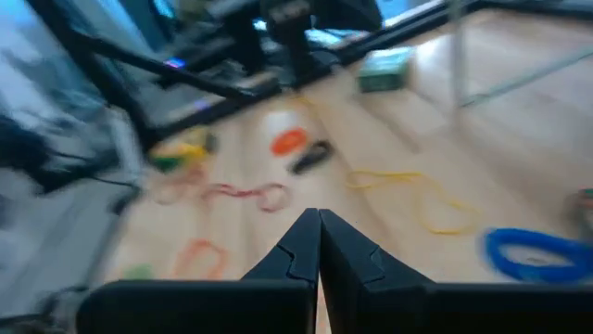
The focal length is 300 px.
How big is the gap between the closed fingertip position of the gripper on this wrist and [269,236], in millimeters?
221

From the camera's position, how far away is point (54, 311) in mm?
314

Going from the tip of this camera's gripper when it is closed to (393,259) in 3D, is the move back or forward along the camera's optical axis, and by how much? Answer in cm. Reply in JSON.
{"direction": "back", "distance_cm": 4.0}

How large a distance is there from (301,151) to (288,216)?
12.1 cm

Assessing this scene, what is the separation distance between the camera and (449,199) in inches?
10.73

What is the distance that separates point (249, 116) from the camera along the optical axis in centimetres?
58.8

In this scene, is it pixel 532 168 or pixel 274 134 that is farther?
pixel 274 134

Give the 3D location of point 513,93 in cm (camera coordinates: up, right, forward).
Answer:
(9.0, 26.2, 35.5)

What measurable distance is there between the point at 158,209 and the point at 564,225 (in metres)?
0.461

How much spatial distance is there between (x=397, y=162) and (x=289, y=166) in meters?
0.141

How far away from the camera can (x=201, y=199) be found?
0.423 metres

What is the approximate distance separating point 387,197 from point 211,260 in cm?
19.7

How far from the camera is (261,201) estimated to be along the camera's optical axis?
1.215 feet

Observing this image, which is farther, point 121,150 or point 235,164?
point 121,150

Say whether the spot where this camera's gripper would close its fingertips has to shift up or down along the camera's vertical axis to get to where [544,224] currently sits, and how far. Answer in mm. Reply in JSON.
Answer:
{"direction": "down", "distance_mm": 23}

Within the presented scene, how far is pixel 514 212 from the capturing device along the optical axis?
0.241 meters

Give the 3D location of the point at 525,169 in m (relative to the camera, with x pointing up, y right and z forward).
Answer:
(0.000, 0.209, 0.268)

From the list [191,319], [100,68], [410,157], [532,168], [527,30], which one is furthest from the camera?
[100,68]

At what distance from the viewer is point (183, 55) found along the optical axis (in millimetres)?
983

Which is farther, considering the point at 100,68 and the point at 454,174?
the point at 100,68

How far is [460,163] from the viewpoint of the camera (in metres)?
0.301

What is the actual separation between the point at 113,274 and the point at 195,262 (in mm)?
121

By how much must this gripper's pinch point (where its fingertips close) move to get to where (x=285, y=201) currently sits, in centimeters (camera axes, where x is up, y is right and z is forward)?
(-2.0, -2.0, 24.5)

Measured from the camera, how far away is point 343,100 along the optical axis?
49.8 centimetres

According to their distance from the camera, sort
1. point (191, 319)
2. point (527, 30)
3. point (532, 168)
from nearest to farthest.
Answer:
point (191, 319)
point (532, 168)
point (527, 30)

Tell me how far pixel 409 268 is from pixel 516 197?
246 mm

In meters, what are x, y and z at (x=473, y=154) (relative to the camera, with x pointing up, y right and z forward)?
(0.015, 0.183, 0.304)
